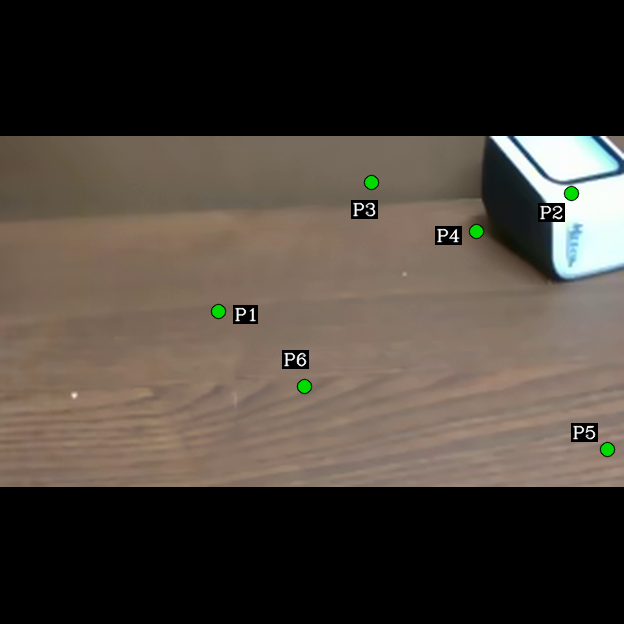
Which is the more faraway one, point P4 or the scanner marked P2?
point P4
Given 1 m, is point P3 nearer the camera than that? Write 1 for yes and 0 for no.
1
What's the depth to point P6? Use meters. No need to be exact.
0.40
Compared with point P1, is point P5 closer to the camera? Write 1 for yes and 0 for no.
1
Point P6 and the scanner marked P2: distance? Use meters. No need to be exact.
0.23
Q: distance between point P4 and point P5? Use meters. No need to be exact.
0.26
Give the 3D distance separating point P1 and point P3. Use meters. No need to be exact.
0.22
